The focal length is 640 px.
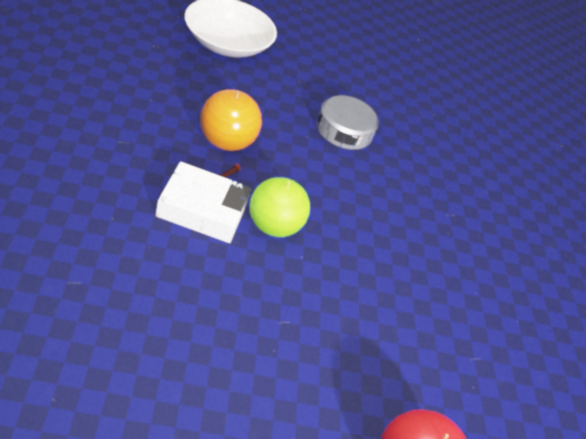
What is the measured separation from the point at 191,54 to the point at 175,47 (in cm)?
2.8

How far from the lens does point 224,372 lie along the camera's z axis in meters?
0.622

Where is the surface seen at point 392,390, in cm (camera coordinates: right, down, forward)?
(10.2, 17.7, 65.8)

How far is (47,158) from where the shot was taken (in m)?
0.744

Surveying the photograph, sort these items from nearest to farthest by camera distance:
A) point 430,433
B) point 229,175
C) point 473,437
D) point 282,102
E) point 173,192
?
point 430,433 → point 473,437 → point 173,192 → point 229,175 → point 282,102

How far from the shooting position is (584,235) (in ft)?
2.989

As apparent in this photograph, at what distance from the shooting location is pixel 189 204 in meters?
0.716

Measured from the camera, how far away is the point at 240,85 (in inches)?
36.80

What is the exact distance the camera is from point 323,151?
88.4 cm

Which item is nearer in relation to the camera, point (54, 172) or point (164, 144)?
point (54, 172)

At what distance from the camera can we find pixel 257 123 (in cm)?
80.5

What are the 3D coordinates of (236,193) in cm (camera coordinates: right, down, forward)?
(-6.6, -3.1, 74.6)

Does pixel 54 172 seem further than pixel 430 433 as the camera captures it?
Yes

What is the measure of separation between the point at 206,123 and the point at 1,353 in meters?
0.363

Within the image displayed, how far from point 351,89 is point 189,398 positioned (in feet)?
1.918

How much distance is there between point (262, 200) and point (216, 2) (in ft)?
1.475

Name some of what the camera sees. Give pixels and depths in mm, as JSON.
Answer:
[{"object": "bowl", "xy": [230, 26], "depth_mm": 1023}, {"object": "box", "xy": [203, 202], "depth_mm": 723}, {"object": "can", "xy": [347, 123], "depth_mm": 883}]

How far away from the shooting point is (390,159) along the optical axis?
911 millimetres
